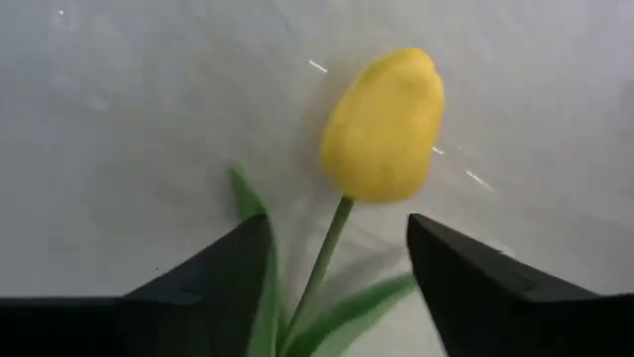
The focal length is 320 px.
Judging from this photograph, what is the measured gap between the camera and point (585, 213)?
168 mm

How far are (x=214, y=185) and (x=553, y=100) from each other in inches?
6.06

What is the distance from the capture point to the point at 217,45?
0.366ft

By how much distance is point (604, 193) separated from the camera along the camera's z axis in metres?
0.167

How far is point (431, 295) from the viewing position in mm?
91

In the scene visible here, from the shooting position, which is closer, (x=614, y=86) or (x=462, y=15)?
(x=462, y=15)

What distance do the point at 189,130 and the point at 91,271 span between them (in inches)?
2.65

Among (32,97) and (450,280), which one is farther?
(32,97)

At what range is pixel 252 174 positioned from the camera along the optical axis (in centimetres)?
12.6

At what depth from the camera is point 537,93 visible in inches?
5.63

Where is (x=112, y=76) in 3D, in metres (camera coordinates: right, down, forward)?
(-0.068, -0.033, 0.107)

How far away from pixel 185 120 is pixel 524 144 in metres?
0.148

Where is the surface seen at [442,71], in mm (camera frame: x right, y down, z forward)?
(52, -42, 131)

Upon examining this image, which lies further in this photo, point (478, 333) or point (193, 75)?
point (193, 75)

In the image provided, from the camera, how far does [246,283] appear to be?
78 millimetres

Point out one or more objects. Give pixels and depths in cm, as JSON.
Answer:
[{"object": "yellow tulip", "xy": [381, 125], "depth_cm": 10.0}]

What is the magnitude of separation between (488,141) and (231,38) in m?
0.117

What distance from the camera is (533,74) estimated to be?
0.459ft
